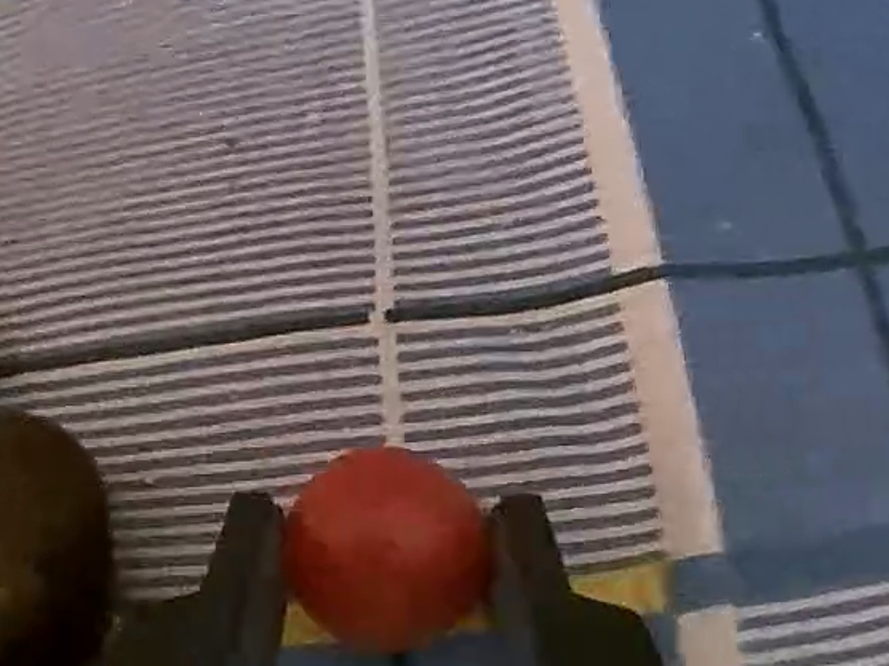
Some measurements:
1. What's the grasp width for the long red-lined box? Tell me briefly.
I don't see the long red-lined box anywhere in the frame.
